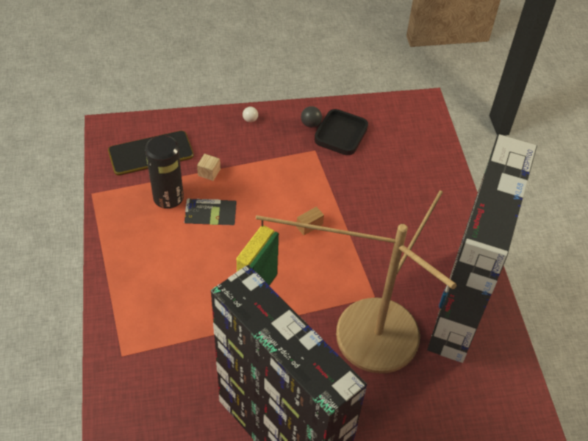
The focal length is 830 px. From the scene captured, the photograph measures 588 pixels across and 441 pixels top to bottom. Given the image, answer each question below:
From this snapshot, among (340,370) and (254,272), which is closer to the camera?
(340,370)

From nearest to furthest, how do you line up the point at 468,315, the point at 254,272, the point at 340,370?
1. the point at 340,370
2. the point at 254,272
3. the point at 468,315

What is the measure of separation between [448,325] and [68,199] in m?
1.543

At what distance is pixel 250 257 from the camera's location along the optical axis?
103.5 centimetres

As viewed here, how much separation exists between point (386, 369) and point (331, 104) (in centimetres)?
57.2

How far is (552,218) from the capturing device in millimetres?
2470

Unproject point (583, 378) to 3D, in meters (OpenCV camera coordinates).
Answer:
(0.748, 0.410, 2.153)

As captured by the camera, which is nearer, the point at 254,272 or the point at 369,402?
the point at 254,272

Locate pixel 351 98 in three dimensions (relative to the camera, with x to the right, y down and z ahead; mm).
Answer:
(111, -235, 1606)

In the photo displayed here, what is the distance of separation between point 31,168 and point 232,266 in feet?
4.487

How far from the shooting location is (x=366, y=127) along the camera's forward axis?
1.542 m

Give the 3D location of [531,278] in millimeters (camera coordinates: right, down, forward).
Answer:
(668, 162, 2338)

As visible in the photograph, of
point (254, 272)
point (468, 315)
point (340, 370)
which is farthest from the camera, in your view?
point (468, 315)

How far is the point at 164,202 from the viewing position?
1.407 m

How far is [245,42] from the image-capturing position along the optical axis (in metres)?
2.897

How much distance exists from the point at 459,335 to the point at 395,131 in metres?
0.481

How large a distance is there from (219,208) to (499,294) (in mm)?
489

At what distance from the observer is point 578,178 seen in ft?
8.434

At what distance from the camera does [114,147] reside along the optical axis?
149.7cm

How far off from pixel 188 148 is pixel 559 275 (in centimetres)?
129.5

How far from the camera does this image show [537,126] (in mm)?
2701

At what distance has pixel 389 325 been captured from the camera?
1287 mm
